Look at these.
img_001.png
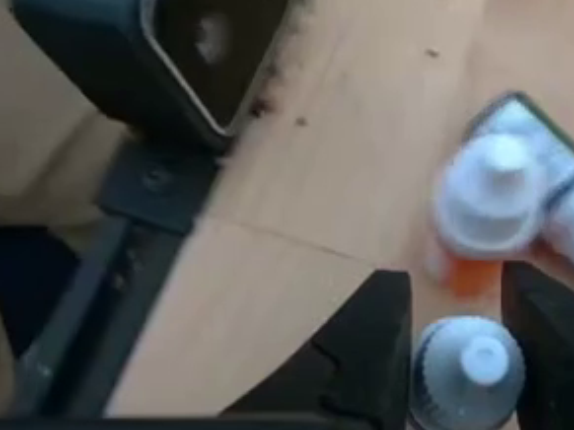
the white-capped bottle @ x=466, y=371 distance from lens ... 8.3 cm
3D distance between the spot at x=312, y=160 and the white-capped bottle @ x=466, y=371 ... 7.1 cm
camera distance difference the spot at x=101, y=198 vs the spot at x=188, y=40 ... 3.4 cm
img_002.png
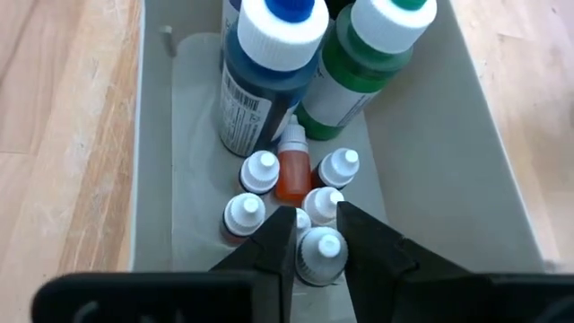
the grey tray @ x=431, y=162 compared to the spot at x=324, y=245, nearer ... the spot at x=324, y=245
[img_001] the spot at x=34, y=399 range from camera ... 13.7 cm
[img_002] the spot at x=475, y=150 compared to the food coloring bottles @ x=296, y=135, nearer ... the spot at x=475, y=150
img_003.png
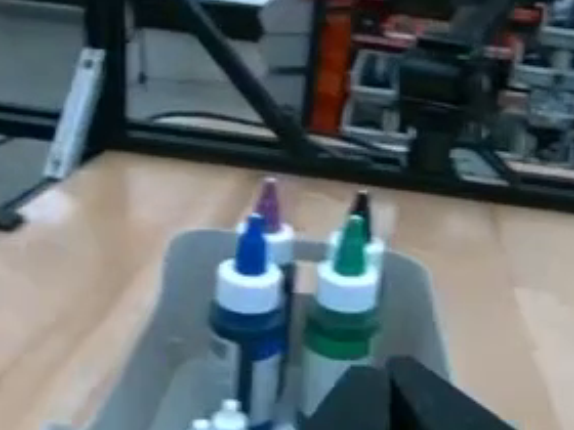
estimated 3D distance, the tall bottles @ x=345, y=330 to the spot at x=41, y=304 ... 23.5 cm
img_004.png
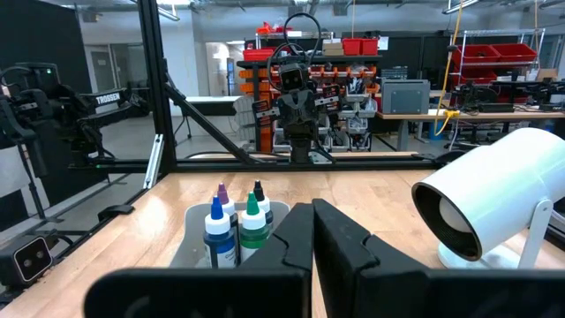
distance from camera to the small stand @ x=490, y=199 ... 30.0 cm
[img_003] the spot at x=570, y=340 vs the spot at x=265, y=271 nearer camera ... the spot at x=265, y=271
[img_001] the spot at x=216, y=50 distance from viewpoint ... 12.4 cm
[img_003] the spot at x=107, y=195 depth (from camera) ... 62.6 cm
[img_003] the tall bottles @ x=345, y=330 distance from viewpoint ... 28.9 cm
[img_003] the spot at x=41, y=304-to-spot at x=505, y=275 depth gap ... 10.2 cm
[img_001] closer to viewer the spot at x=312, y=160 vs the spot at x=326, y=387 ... the spot at x=326, y=387
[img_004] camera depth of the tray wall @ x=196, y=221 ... 38.6 cm
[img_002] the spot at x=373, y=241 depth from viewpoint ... 7.3 cm
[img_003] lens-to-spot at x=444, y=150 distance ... 71.0 cm
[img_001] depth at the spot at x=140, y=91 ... 12.1 cm
